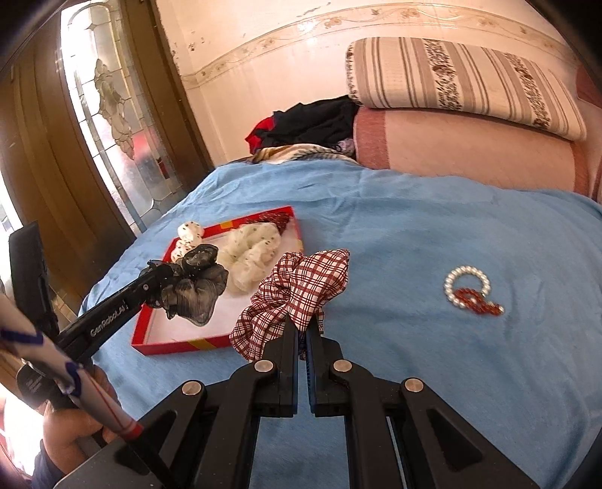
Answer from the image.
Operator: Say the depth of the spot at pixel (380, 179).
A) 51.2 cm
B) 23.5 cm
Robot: A
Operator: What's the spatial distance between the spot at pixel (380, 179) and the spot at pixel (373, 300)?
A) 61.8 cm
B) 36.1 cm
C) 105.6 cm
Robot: B
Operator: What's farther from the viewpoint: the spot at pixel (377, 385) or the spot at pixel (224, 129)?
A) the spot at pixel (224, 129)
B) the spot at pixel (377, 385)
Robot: A
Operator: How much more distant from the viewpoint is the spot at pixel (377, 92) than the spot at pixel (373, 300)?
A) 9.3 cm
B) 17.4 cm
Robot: B
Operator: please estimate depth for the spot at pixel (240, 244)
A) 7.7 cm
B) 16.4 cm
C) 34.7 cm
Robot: C
